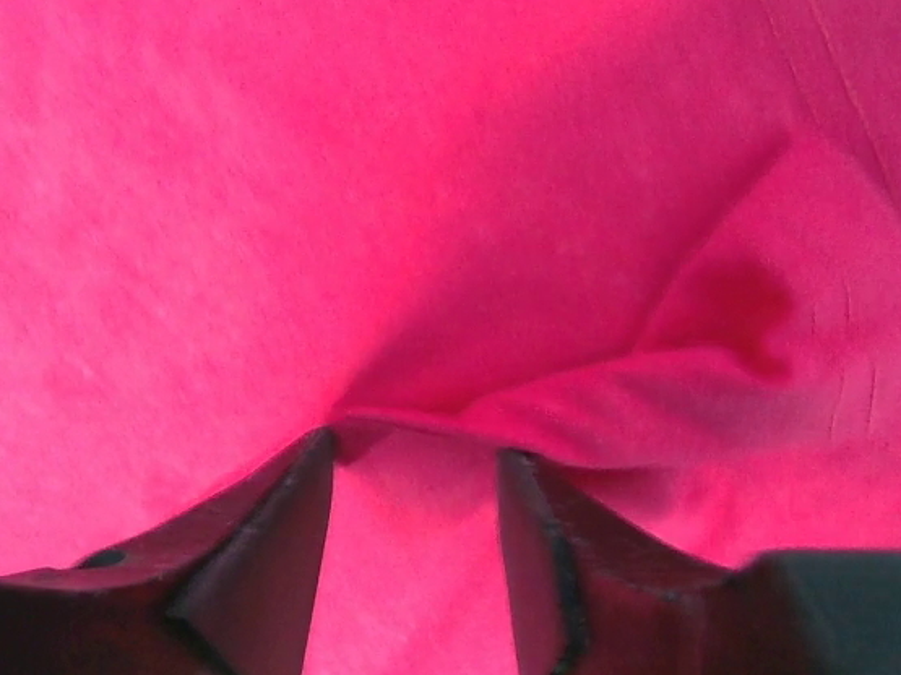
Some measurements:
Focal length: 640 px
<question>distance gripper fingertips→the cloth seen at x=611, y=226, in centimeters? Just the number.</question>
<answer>6.5</answer>
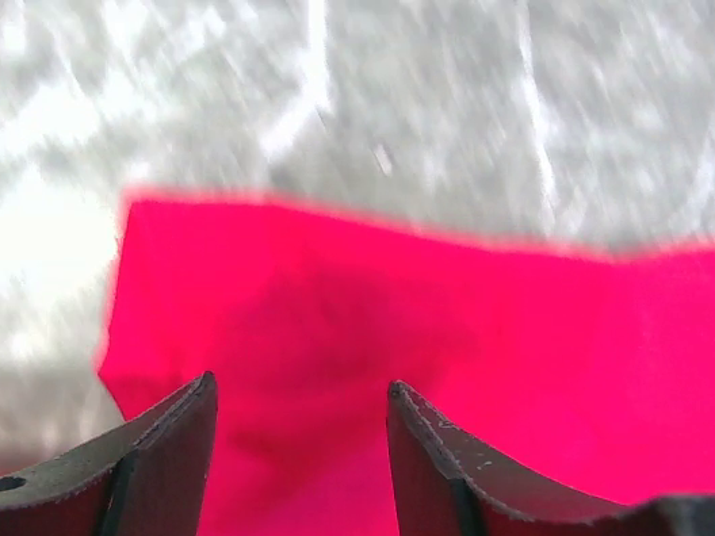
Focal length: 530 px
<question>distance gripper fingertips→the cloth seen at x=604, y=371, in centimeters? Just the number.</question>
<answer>20.3</answer>
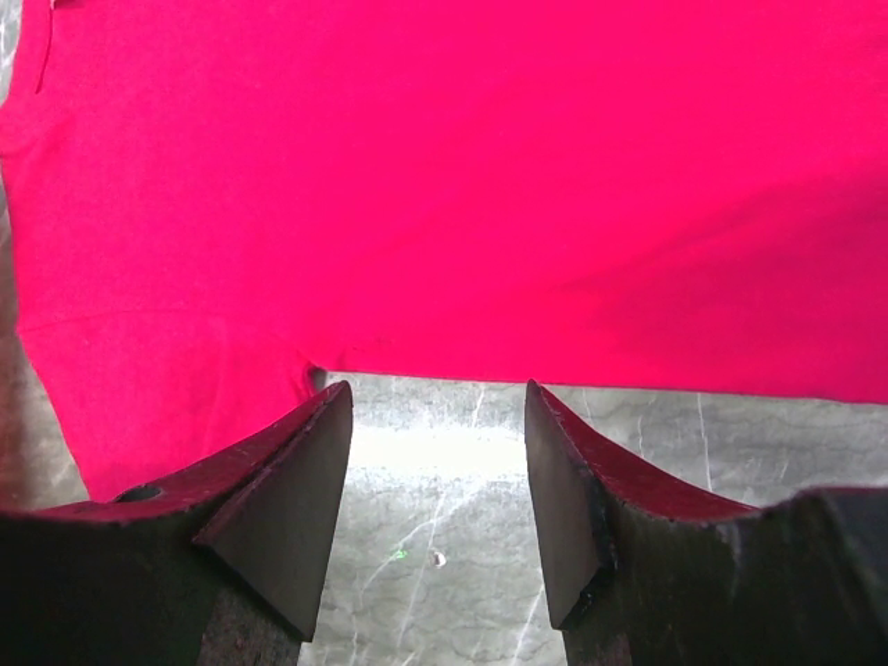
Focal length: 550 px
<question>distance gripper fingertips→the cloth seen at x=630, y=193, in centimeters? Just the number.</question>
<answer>11.8</answer>
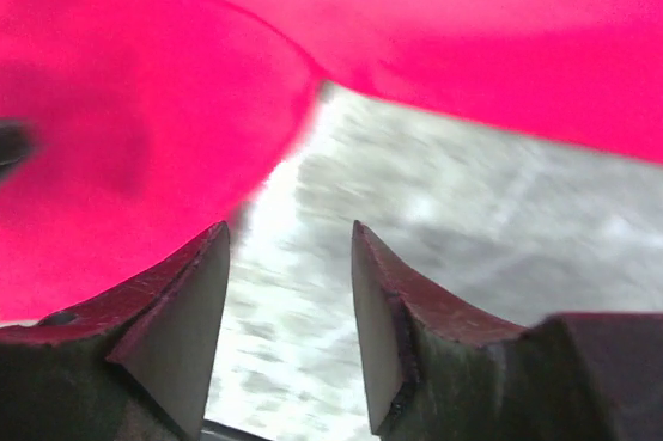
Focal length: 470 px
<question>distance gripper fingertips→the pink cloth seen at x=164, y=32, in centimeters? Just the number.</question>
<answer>9.6</answer>
